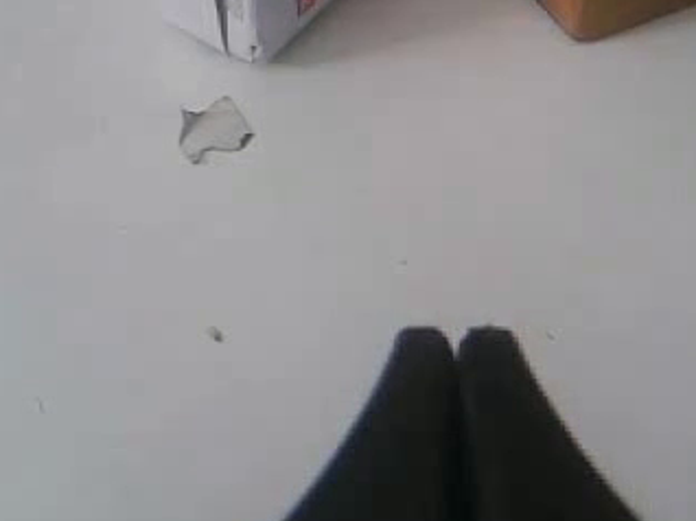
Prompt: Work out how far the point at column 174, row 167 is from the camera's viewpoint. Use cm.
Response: approx. 30.3 cm

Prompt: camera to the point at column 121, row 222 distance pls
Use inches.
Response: approx. 11.4 in

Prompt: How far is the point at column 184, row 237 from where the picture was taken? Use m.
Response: approx. 0.288 m

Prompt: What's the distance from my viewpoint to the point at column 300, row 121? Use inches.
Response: approx. 12.4 in

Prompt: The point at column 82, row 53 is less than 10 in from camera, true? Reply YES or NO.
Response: NO

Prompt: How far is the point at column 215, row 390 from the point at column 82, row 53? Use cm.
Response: approx. 12.7 cm

